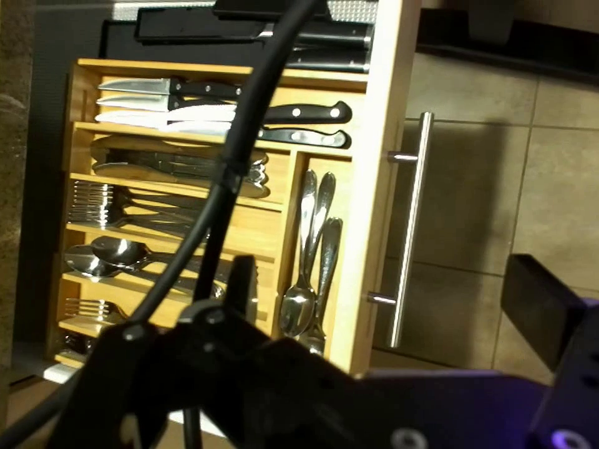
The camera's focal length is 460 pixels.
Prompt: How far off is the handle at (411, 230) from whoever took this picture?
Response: 395 mm.

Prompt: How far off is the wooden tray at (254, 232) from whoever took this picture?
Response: 498 mm.

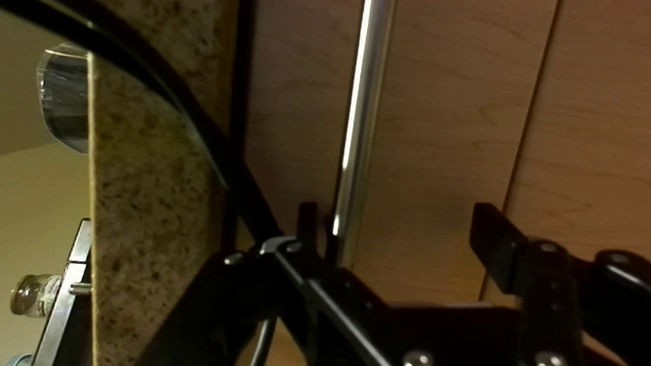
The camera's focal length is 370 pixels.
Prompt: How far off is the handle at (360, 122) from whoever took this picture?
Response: 130 mm.

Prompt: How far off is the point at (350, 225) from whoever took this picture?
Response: 140 mm.

